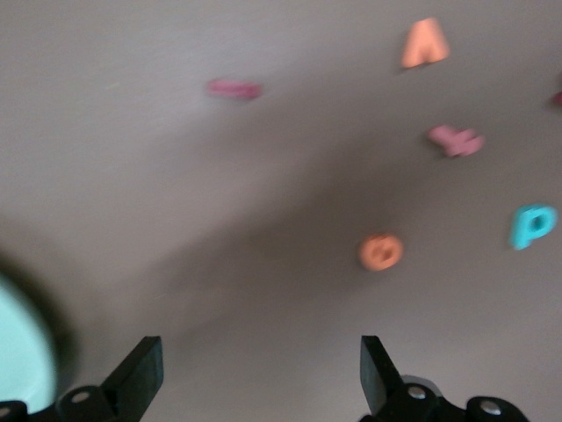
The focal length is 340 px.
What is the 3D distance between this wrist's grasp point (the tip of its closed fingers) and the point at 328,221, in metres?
0.105

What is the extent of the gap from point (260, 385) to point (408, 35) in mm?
282

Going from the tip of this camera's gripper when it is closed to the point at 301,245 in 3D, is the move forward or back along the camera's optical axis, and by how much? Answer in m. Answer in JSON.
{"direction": "forward", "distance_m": 0.081}

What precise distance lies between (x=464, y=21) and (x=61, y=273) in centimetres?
31.3

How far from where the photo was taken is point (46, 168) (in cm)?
21.6

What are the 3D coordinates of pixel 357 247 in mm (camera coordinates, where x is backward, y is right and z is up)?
(-249, 54, -24)

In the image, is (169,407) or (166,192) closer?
(166,192)

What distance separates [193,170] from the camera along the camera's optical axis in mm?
223

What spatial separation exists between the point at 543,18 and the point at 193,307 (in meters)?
0.298

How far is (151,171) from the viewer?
22.1 cm

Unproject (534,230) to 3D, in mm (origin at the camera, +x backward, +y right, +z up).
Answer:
(-248, 184, -12)

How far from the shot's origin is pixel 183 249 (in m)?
0.241

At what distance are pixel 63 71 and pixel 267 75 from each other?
4.72 inches

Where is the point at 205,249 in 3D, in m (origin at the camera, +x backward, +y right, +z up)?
(-0.242, -0.055, -0.024)

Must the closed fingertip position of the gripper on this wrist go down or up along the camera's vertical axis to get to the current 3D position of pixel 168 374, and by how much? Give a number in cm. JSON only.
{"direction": "down", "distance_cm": 6.9}

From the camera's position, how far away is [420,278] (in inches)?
10.27

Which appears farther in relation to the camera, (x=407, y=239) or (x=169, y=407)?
(x=169, y=407)

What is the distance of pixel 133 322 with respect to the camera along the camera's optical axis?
0.845ft

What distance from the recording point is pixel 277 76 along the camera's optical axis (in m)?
0.207

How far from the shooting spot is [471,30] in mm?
205

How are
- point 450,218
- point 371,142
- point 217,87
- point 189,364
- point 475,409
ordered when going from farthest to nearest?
point 189,364, point 450,218, point 371,142, point 217,87, point 475,409

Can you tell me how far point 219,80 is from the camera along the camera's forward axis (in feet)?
0.673

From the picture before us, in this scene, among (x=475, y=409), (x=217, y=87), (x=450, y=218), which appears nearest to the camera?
(x=475, y=409)

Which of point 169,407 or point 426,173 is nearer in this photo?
point 426,173

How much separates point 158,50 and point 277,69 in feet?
0.231

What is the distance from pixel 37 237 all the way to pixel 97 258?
4.1 cm

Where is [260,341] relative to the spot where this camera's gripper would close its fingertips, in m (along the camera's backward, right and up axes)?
(-0.107, -0.008, -0.039)
